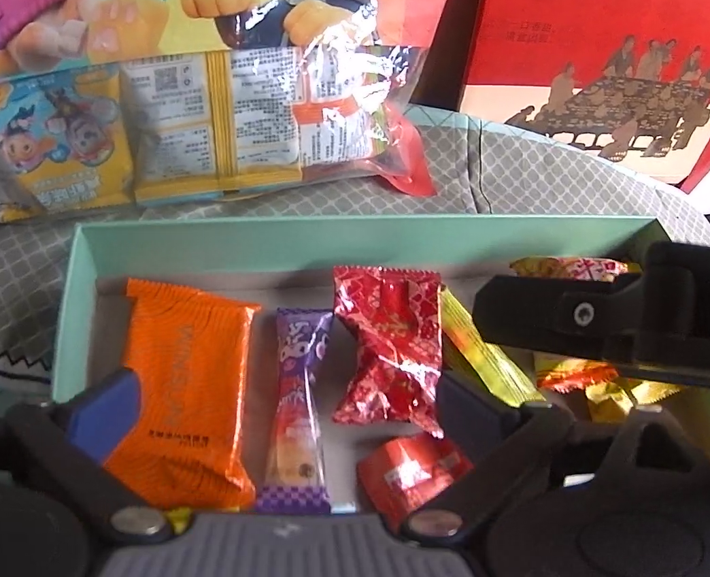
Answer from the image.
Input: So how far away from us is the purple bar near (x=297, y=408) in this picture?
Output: 22.6 cm.
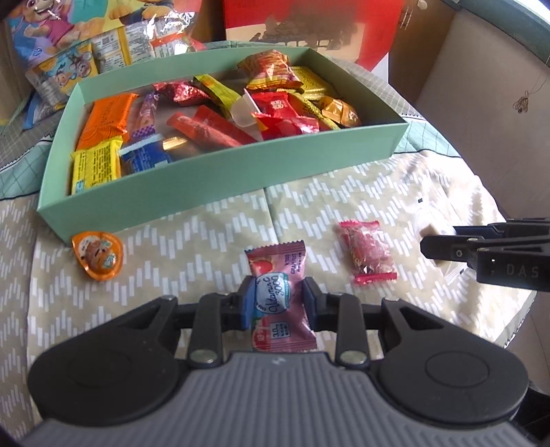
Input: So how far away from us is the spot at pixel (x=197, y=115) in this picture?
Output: 28.0 cm.
